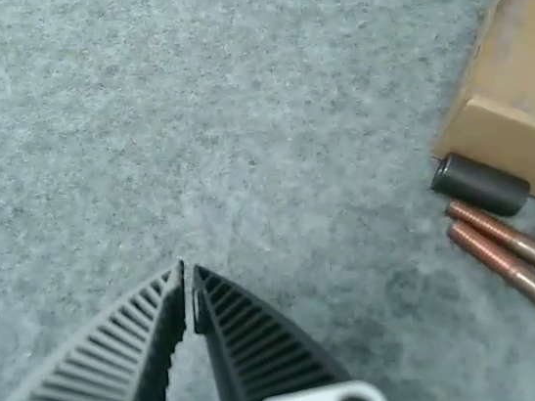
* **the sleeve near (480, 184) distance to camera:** 183 millimeters
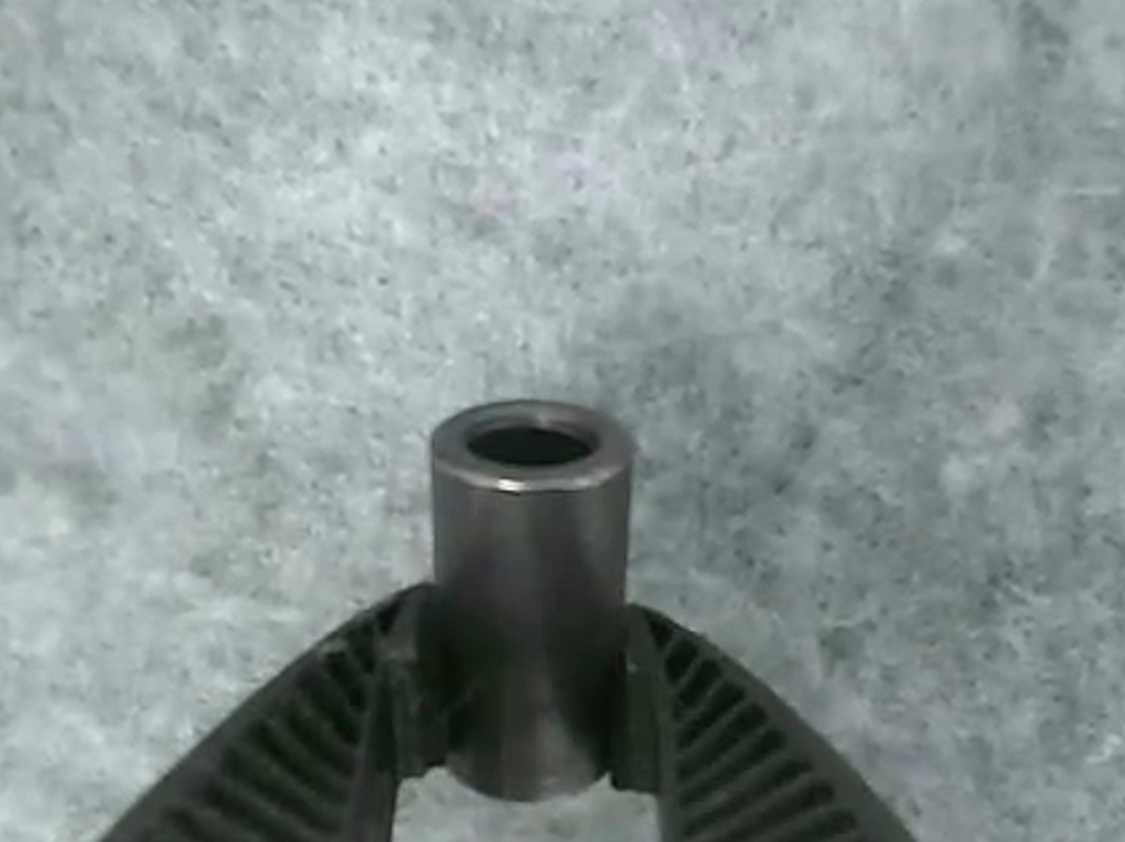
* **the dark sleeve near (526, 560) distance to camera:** 112 millimeters
